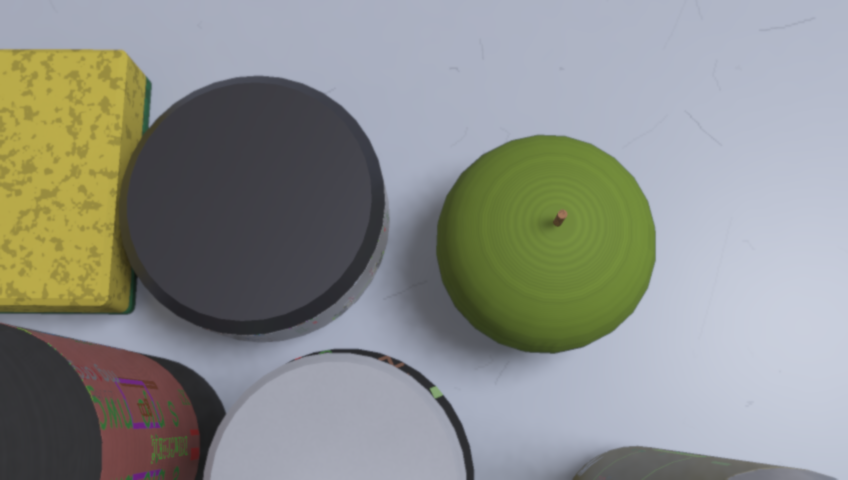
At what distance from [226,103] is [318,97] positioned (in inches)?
1.16

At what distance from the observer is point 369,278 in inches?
11.48

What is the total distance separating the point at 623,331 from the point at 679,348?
0.020 m

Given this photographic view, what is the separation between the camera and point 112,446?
0.188 m

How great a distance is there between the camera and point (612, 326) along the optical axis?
0.259 meters

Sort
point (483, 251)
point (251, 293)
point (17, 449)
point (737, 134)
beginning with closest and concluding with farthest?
point (17, 449)
point (483, 251)
point (251, 293)
point (737, 134)

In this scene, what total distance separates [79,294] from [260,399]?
116mm

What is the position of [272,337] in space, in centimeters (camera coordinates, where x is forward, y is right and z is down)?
(28.2, -4.9, 3.1)

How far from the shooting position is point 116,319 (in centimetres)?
30.4

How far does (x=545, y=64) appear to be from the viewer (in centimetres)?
32.0

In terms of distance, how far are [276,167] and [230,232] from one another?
0.082 ft

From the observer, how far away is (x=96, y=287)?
0.277m

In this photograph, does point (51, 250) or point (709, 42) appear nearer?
point (51, 250)

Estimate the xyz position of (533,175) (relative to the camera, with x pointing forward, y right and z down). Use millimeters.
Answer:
(249, 31, -18)

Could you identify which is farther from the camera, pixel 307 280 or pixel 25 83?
pixel 25 83

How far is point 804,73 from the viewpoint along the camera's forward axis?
317 millimetres

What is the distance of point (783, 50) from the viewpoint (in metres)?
0.319
